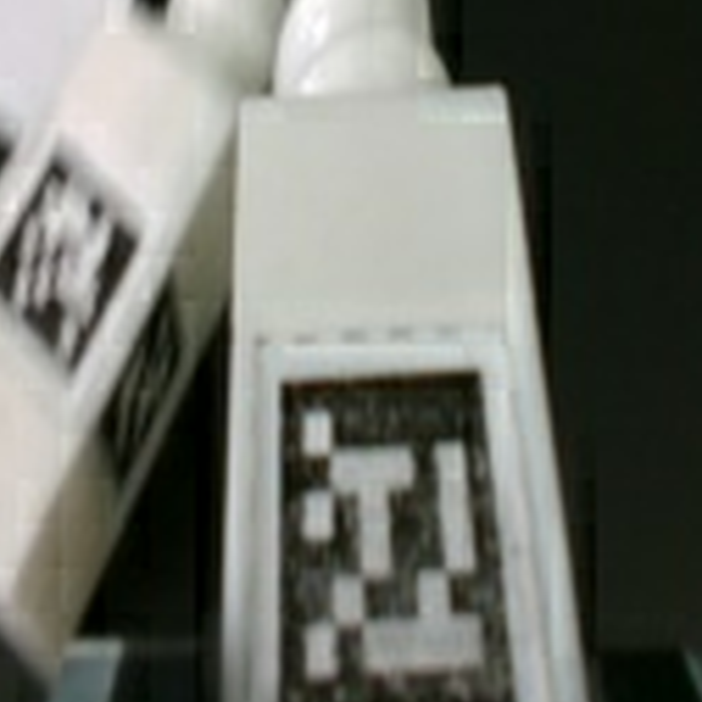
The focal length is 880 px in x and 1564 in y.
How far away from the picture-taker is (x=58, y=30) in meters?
0.20

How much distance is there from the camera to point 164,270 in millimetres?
149

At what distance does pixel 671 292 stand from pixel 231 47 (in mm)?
96

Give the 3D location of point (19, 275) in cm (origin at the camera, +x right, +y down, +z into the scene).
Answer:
(-5.6, -0.7, 14.7)

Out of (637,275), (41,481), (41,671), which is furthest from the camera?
(637,275)

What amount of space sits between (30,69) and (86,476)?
7.2 centimetres

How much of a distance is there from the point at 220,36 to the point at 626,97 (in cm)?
9.3

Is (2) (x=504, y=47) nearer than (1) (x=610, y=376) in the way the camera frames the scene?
No

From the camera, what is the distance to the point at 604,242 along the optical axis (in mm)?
188

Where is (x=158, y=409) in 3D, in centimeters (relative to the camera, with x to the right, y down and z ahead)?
(-3.6, 0.6, 16.4)

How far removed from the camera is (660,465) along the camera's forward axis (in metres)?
0.18

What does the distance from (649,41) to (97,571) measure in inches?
5.41

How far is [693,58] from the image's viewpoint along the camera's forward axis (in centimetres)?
20.2

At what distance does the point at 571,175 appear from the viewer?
0.19 metres

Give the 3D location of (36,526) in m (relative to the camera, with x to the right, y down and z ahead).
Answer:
(-0.048, 0.015, 0.136)

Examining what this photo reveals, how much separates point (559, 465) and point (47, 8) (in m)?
0.13

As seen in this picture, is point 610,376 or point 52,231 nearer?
point 52,231

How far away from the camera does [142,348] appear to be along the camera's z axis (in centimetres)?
15.0

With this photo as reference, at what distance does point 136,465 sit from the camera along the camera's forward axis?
0.16 m

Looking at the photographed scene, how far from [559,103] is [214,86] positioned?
81mm

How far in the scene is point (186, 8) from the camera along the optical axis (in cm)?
17.0

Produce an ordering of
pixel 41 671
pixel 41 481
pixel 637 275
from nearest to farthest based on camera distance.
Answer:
pixel 41 481 < pixel 41 671 < pixel 637 275
